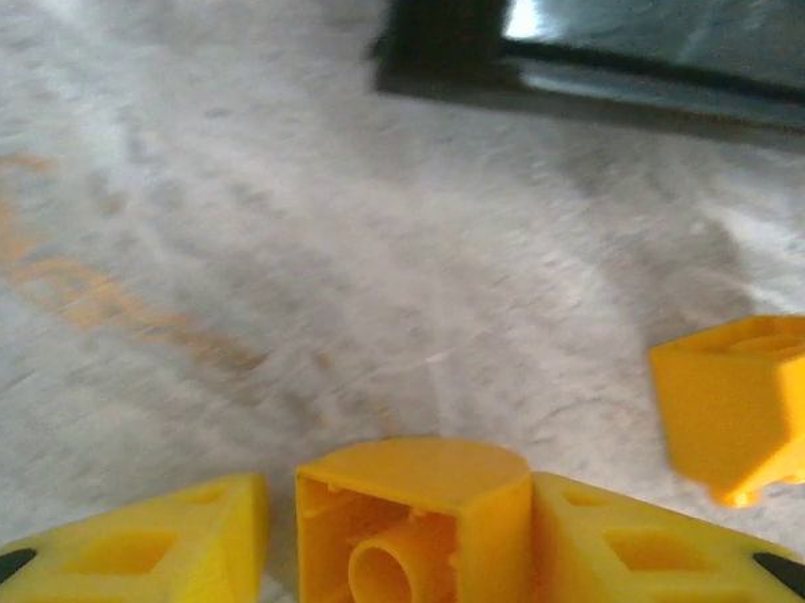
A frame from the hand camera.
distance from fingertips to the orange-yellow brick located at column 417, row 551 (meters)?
0.019 meters
